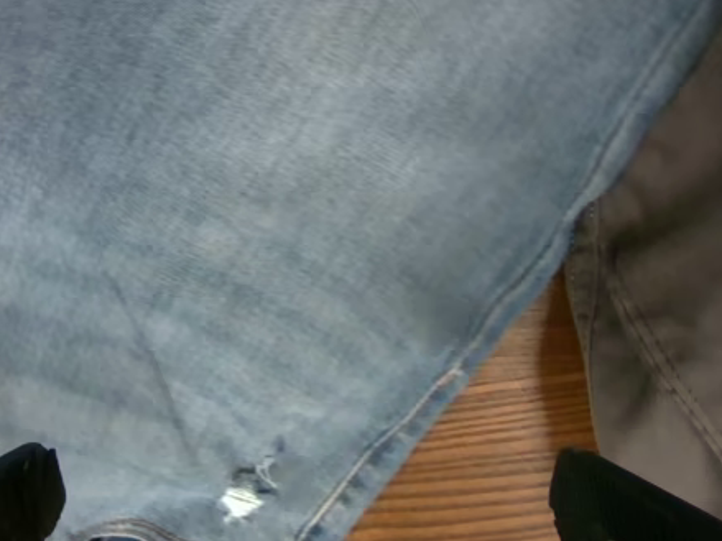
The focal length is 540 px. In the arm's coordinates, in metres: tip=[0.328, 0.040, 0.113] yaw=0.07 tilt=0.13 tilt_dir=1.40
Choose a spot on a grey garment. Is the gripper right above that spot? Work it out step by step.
Grey garment: pixel (703, 260)
Where the gripper would land: (298, 269)
Gap right in the picture ~ 0.136 m
Gap up in the picture ~ 0.013 m
Picture right, in the arm's axes = (cos(yaw), sin(yaw)) = (cos(0.07), sin(0.07)) = (0.998, 0.070)
Picture up, in the arm's axes = (-sin(yaw), cos(yaw)) = (-0.070, 0.998)
Move = gap right * picture right + gap up * picture up = 0.136 * (0.998, 0.070) + 0.013 * (-0.070, 0.998) = (0.135, 0.022) m
New position = tip + move = (0.328, 0.040) + (0.135, 0.022) = (0.463, 0.062) m
Distance to move = sqrt(0.135**2 + 0.022**2) = 0.137 m
Lined up (within 0.02 m)? 0.137 >= 0.02, so no
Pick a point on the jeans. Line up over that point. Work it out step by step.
Jeans: pixel (181, 212)
Where the gripper would land: (298, 269)
Gap right in the picture ~ -0.046 m
Gap up in the picture ~ 0.022 m
Picture right, in the arm's axes = (cos(yaw), sin(yaw)) = (cos(0.07), sin(0.07)) = (0.998, 0.070)
Picture up, in the arm's axes = (-sin(yaw), cos(yaw)) = (-0.070, 0.998)
Move = gap right * picture right + gap up * picture up = -0.046 * (0.998, 0.070) + 0.022 * (-0.070, 0.998) = (-0.047, 0.019) m
New position = tip + move = (0.328, 0.040) + (-0.047, 0.019) = (0.281, 0.059) m
Distance to move = sqrt((-0.047)**2 + 0.019**2) = 0.051 m
Lined up before the move (within 0.02 m)? 0.051 >= 0.02, so no
